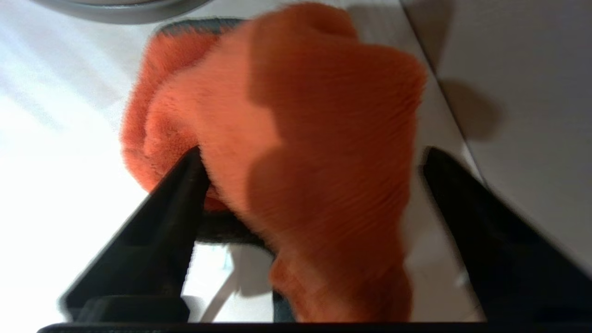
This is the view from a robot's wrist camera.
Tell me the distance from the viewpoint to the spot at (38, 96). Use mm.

Depth: 131 millimetres.

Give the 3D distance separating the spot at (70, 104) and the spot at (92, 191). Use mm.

I'd say 41 millimetres.

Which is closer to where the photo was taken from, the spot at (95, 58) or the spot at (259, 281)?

Looks like the spot at (95, 58).

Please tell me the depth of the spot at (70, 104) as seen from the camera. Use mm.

Looks like 133 millimetres.

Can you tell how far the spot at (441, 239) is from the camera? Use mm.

I'd estimate 172 millimetres.

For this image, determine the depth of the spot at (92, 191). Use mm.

Roughly 142 millimetres from the viewpoint.

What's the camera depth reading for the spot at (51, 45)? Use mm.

Close to 128 millimetres.

